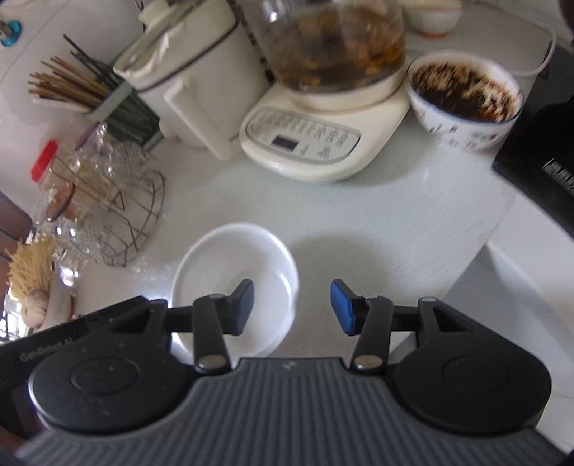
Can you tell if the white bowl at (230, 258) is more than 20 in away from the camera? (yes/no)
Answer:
no
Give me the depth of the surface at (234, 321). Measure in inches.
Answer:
4.1 in
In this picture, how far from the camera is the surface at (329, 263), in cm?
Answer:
23.0 cm
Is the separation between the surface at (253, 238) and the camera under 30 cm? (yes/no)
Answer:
yes
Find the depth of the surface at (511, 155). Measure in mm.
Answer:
193 mm
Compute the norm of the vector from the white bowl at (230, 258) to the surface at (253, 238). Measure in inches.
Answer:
1.5 in
